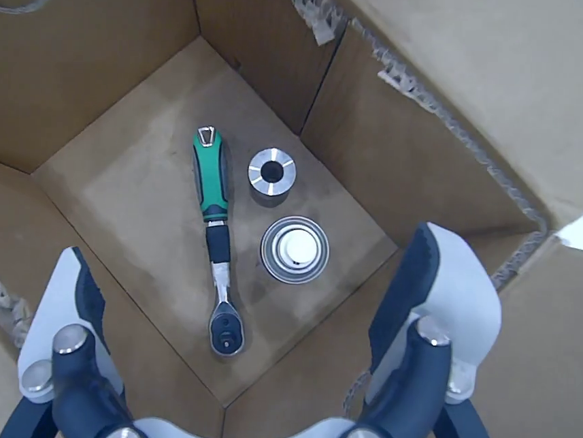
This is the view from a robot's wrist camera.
To grasp the metal can located at <294, 248>, the gripper must open about 1.7 inches.
The box lies at roughly 5.9 inches from the camera.
The green-handled ratchet located at <210, 158> lies at a distance from the box located at <455, 45> of about 7.7 inches.
Of the green-handled ratchet and the metal can located at <294, 248>, nearest the camera position is the metal can.
